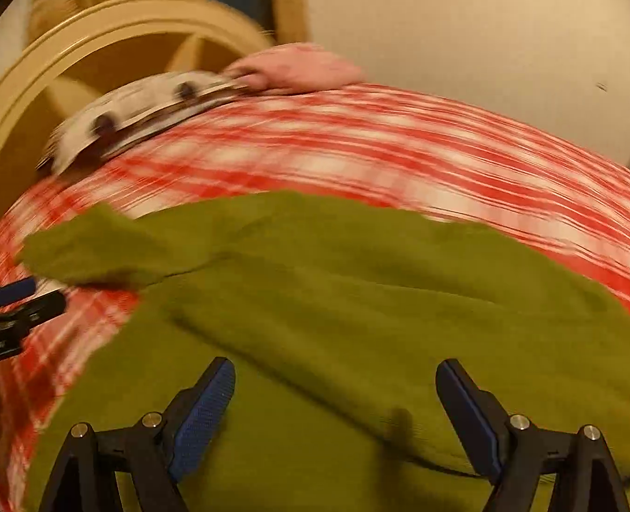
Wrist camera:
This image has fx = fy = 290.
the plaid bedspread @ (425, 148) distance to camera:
43 centimetres.
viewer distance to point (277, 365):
15 centimetres.
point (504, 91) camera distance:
118 centimetres.
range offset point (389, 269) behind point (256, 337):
4 centimetres.
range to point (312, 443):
12 centimetres.
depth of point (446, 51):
116 centimetres.
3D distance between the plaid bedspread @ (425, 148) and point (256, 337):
41 centimetres.
